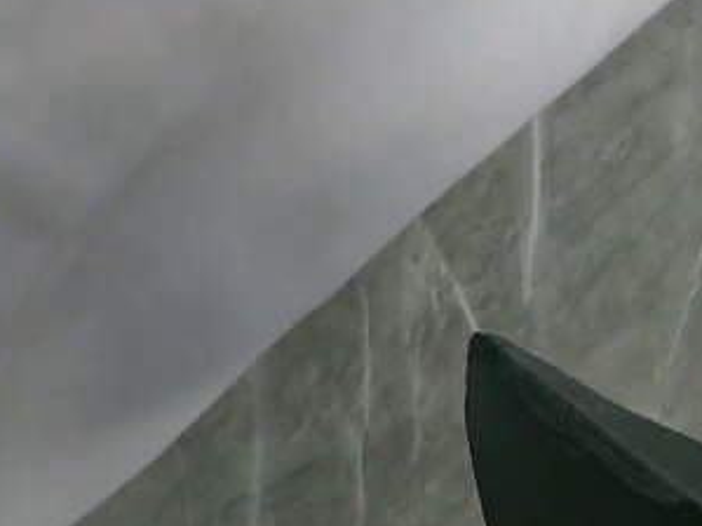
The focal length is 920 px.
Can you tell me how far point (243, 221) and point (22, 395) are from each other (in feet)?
0.191

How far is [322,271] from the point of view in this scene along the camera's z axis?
0.690ft

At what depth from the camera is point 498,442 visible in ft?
0.440

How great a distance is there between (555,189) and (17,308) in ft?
0.452

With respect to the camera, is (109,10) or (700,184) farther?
(700,184)

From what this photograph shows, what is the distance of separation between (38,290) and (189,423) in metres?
0.047

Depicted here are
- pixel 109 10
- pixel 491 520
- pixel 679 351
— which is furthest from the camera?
pixel 679 351

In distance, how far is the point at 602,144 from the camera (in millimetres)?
247

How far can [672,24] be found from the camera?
0.824ft

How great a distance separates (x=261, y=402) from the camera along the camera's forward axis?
20.9 centimetres

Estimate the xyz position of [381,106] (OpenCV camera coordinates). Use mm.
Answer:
(6, -35, 209)

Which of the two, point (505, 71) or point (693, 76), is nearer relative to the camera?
point (505, 71)

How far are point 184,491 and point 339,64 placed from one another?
10.1 cm

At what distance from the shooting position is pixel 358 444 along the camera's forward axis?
226 millimetres

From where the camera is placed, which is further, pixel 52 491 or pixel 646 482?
pixel 52 491

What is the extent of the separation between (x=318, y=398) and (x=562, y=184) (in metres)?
0.084

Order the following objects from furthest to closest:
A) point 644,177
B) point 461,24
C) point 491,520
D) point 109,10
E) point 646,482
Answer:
point 644,177 > point 461,24 > point 109,10 > point 491,520 > point 646,482

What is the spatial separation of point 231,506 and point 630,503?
0.136 m

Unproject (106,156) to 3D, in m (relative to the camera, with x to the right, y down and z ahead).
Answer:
(-0.048, -0.021, 0.178)

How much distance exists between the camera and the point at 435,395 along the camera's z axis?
9.29 inches

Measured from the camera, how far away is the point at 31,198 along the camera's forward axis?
171 millimetres

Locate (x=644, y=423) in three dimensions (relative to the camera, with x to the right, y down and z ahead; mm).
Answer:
(33, 18, 109)

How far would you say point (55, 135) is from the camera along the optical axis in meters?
0.171
